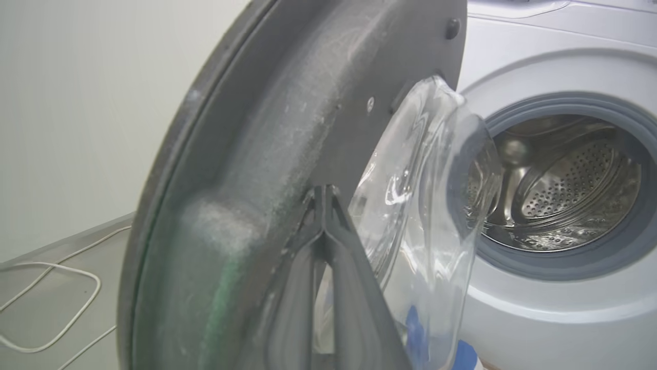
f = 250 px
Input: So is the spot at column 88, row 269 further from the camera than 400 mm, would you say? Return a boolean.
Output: true
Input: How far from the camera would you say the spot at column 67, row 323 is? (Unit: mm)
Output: 581 mm
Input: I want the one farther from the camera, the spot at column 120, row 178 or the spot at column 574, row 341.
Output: the spot at column 120, row 178
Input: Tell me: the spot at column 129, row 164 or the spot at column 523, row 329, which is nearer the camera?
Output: the spot at column 523, row 329
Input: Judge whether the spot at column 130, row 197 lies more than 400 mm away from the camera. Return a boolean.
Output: true
